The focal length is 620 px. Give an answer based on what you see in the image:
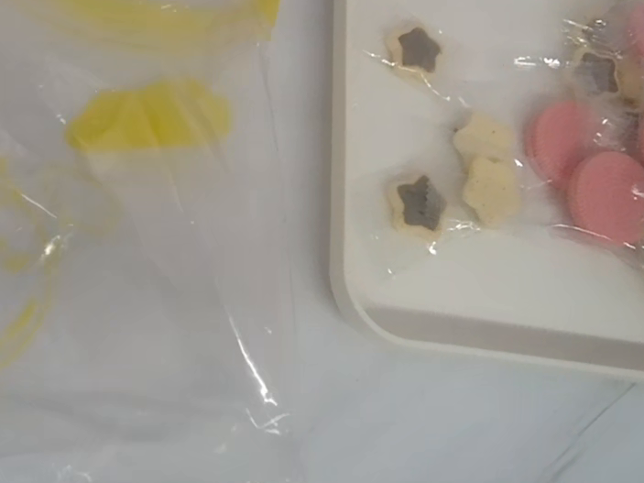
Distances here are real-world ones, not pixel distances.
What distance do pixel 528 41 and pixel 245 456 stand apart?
10.02 inches

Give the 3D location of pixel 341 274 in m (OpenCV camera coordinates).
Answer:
(0.005, 0.012, 0.271)

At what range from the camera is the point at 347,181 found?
27.9 cm

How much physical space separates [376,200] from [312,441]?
10.5cm

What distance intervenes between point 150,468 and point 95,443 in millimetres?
23

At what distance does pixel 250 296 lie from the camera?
0.269m

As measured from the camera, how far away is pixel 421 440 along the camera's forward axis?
0.941 feet

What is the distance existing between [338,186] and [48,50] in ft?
0.469

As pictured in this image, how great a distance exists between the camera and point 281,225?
11.03 inches

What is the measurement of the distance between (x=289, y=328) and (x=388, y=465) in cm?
6.7

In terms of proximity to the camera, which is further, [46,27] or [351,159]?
[351,159]

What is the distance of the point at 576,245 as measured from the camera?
0.335 m

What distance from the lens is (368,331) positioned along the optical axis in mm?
273

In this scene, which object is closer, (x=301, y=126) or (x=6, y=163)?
(x=6, y=163)

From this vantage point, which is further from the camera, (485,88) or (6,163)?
(485,88)

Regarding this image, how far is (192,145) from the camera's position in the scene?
0.273 m

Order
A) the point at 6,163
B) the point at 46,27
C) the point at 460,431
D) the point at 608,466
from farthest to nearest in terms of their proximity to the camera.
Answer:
1. the point at 608,466
2. the point at 460,431
3. the point at 46,27
4. the point at 6,163

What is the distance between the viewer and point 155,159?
26.4 cm

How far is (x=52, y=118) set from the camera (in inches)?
9.80

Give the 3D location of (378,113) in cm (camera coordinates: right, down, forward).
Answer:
(2.4, -5.9, 31.2)

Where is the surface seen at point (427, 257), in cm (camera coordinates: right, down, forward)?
(4.5, 0.6, 30.5)

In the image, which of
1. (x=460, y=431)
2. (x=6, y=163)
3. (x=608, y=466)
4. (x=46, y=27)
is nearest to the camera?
(x=6, y=163)

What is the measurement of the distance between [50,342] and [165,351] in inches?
1.82
